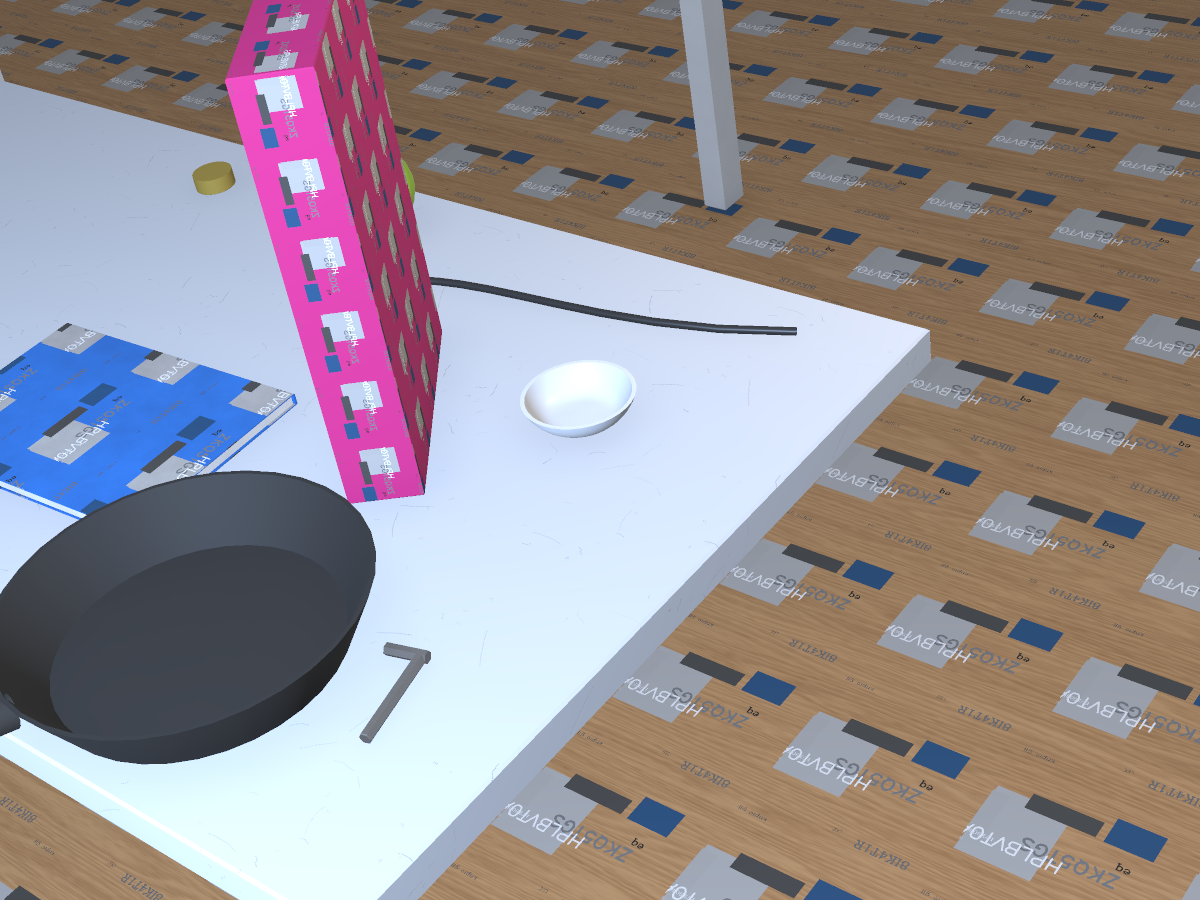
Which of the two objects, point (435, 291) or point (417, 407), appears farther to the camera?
point (435, 291)

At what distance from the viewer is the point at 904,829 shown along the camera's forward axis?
5.929 ft

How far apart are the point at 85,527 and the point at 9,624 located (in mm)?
87

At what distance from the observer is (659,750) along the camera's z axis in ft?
6.36

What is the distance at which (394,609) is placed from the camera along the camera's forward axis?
3.696 ft

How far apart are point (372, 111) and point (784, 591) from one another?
105.9 centimetres

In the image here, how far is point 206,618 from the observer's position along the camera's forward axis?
3.738ft

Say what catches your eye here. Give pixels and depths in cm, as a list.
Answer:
- bowl (578, 398): 127.1 cm
- book (119, 419): 132.4 cm

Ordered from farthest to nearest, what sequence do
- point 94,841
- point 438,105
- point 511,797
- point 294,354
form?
point 438,105, point 94,841, point 294,354, point 511,797

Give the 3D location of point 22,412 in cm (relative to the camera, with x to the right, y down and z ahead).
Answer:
(-42.8, -2.8, 135.0)

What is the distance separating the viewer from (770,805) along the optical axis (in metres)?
1.86

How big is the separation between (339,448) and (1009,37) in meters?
2.27

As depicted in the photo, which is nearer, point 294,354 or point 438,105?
point 294,354

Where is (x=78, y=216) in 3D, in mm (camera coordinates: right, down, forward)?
(-462, -207, 1611)

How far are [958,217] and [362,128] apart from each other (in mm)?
1707

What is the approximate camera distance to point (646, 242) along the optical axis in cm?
278.2

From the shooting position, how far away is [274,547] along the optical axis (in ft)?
3.89

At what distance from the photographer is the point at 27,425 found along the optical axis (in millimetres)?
1335
